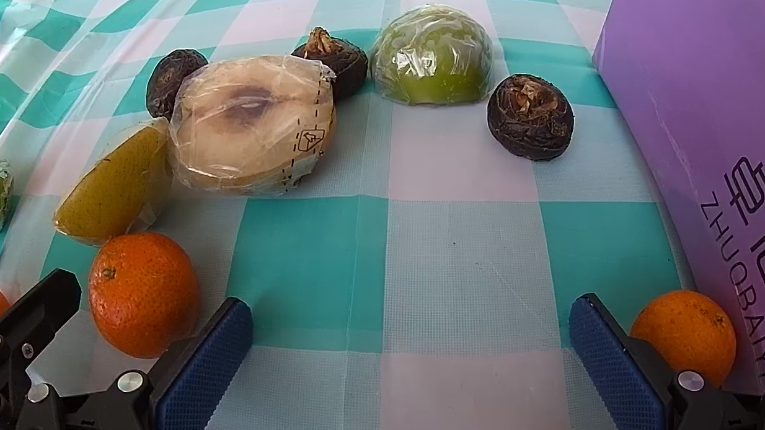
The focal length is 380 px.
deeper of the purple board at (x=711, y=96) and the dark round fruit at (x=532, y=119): the dark round fruit
